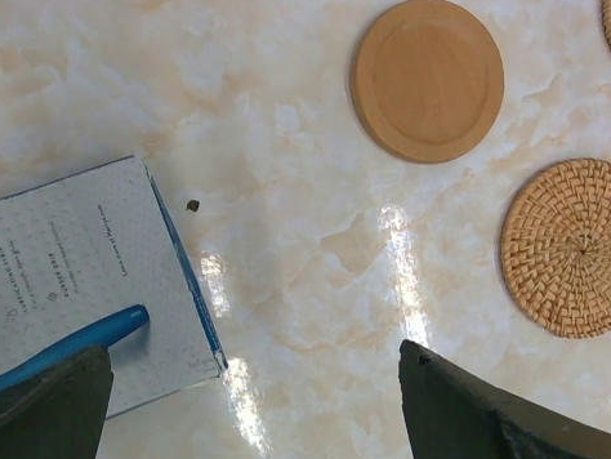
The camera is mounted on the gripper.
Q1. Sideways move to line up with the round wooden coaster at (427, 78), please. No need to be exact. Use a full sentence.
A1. The side-to-side move that centers the gripper on the round wooden coaster at (427, 78) is 10 centimeters right.

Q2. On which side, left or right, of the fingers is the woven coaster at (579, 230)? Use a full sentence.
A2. Measured against the claw, the woven coaster at (579, 230) lies right.

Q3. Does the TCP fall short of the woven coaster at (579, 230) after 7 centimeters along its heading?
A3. Yes.

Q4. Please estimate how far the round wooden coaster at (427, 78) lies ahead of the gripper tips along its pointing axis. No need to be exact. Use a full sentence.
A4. Only counting the approach direction, the round wooden coaster at (427, 78) is forward of the fingertip plane by 19 centimeters.

